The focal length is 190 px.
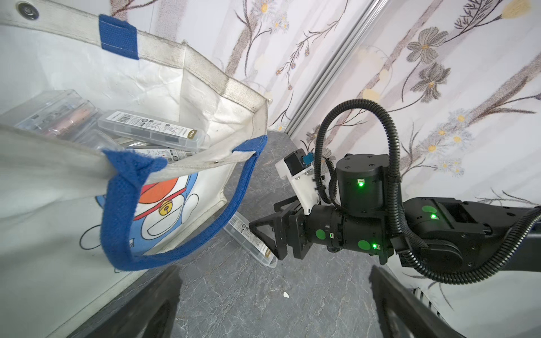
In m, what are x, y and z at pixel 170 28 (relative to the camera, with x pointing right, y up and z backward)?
(-0.222, 0.274, -0.399)

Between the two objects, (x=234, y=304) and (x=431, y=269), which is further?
(x=234, y=304)

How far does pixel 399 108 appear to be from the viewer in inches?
24.32

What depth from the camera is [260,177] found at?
52.1 centimetres

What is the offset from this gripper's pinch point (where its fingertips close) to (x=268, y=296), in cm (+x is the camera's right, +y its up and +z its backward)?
(-1.2, -15.7, -22.7)

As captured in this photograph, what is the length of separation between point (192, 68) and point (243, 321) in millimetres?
341

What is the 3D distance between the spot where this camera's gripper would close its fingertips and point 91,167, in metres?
0.107

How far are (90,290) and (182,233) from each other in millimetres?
117

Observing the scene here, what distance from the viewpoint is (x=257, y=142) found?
228 mm

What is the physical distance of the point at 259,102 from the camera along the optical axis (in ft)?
0.887

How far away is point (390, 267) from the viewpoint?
2.183ft

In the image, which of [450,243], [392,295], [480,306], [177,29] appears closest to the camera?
[392,295]

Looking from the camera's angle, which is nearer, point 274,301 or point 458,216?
point 458,216

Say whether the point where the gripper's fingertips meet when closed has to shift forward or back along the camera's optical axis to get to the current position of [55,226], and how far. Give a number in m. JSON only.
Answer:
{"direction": "forward", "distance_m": 0.054}

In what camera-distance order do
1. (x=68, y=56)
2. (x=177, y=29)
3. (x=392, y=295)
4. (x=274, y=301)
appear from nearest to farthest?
1. (x=392, y=295)
2. (x=68, y=56)
3. (x=274, y=301)
4. (x=177, y=29)

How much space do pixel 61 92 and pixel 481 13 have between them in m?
0.892

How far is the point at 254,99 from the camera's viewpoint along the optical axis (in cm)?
26.8

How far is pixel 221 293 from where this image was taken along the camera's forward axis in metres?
0.284

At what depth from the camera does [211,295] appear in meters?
0.276

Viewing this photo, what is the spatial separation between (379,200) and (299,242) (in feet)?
0.381

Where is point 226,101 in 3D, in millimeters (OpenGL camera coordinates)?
(-67, 85, -262)

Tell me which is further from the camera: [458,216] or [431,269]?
[458,216]

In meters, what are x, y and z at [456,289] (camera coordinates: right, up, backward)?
(0.535, -0.340, -0.557)

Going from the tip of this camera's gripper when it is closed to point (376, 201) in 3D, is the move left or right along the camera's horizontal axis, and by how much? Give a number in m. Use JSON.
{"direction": "right", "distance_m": 0.112}

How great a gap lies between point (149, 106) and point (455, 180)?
0.763 metres

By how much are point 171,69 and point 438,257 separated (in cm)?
37.3

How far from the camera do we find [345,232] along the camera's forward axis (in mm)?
245
